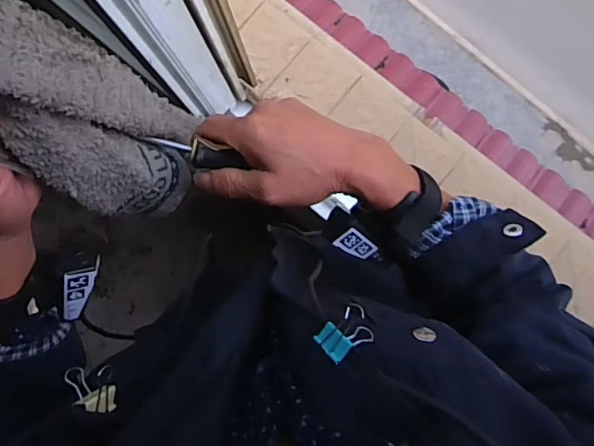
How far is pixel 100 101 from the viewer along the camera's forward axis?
0.30 meters

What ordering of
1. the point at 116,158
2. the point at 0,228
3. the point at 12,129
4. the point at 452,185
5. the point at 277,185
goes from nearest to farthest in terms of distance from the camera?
the point at 12,129
the point at 0,228
the point at 116,158
the point at 277,185
the point at 452,185

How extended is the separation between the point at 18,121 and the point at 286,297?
197 mm

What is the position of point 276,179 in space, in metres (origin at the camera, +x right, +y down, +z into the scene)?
(-0.015, -0.033, 0.367)

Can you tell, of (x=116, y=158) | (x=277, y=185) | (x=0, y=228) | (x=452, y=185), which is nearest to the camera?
(x=0, y=228)

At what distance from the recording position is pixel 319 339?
0.31 m

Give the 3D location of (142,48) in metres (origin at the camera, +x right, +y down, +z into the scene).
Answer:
(-0.146, -0.165, 0.461)

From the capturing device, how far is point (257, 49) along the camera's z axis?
2.517 feet

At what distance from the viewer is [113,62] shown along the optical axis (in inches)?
13.12

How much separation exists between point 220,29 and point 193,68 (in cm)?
5.4

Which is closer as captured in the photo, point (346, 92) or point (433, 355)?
point (433, 355)

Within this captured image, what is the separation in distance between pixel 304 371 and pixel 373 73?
582 mm

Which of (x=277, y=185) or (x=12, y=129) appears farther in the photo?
(x=277, y=185)

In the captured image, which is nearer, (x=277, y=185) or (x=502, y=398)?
(x=502, y=398)

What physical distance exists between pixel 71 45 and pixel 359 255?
0.27m

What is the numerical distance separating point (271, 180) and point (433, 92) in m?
1.26

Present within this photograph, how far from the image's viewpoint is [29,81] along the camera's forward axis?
23.7 centimetres

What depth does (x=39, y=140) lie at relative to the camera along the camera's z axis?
272mm

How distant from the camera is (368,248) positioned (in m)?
0.42

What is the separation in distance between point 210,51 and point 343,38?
102.1 centimetres

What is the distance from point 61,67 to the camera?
26.8 cm

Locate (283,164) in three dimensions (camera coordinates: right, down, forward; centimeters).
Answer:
(-1.0, -4.4, 36.5)

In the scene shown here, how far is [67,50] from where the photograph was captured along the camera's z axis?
27.1cm
